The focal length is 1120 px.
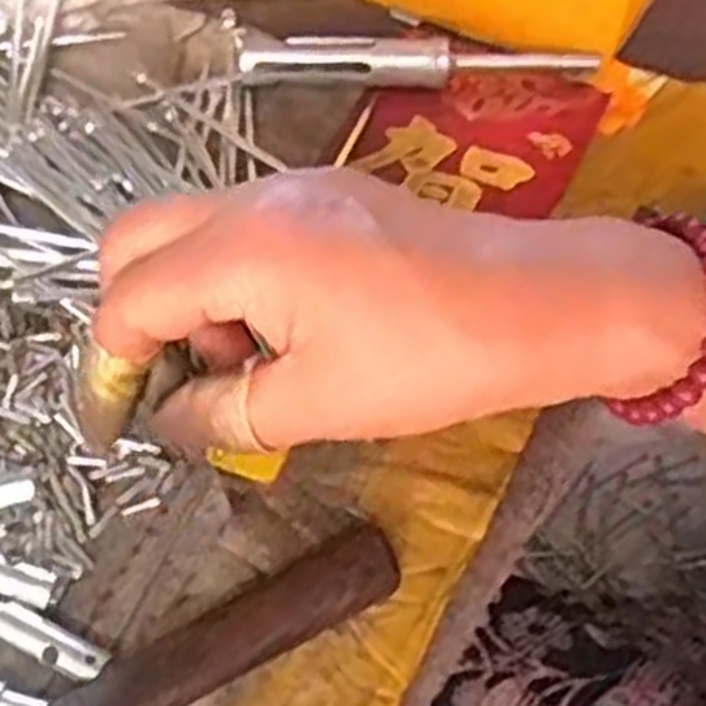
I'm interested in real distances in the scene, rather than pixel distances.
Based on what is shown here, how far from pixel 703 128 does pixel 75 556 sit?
0.943 feet

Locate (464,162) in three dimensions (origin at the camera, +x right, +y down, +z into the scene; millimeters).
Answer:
(41, -72, 428)

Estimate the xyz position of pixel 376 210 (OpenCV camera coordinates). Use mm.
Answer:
(6, -38, 301)

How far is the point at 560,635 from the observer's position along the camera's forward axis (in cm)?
49.2

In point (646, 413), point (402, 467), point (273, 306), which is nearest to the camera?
point (273, 306)

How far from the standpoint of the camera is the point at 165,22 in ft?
1.502

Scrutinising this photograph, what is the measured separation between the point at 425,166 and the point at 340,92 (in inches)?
2.08

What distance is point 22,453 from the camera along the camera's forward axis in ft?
1.122

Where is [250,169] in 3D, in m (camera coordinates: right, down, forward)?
(-0.039, -0.069, 0.421)

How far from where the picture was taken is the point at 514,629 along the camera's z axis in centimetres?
48.3

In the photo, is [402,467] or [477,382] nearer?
[477,382]

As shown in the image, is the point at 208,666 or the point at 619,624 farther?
the point at 619,624

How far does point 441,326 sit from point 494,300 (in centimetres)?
1.5

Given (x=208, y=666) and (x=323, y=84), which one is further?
(x=323, y=84)

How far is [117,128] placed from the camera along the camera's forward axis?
41.5 cm

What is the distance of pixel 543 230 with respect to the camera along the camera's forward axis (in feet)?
1.045

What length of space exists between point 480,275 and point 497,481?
91 mm

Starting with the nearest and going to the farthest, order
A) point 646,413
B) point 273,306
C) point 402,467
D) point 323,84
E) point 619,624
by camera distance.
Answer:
1. point 273,306
2. point 646,413
3. point 402,467
4. point 323,84
5. point 619,624

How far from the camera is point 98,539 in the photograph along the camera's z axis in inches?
13.34

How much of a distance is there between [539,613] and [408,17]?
0.261m

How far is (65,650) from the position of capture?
1.020 feet

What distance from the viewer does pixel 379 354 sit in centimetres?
29.9

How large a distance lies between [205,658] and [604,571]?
2.408ft
